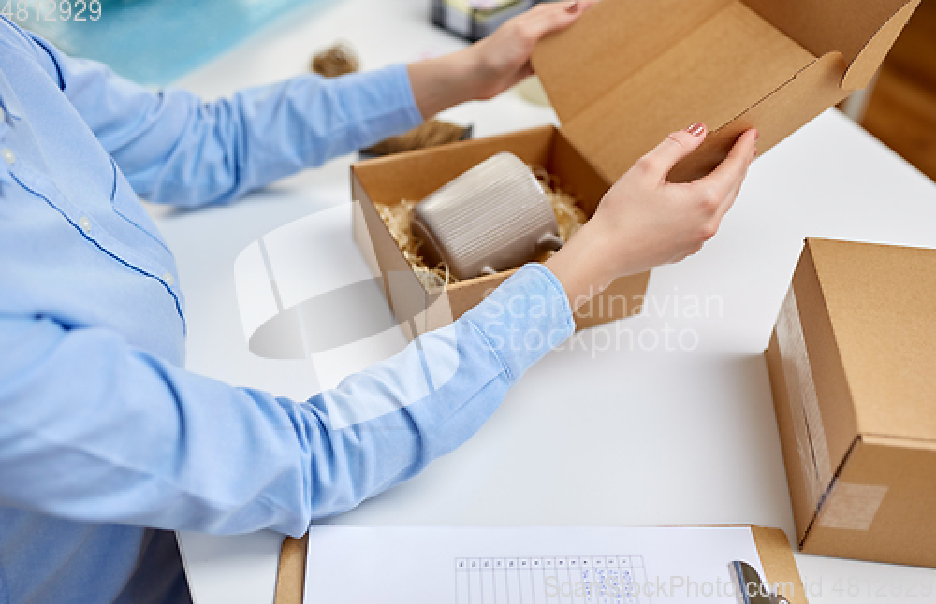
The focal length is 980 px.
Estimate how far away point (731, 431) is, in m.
0.675
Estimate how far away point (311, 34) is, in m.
1.066
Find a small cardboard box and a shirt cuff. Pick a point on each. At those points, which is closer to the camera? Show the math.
Small cardboard box: at (442, 171), depth ≈ 80.7 cm
Shirt cuff: at (525, 318), depth ≈ 63.9 cm
Depths: 63.9 < 80.7
Answer: shirt cuff
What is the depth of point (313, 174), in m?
0.897
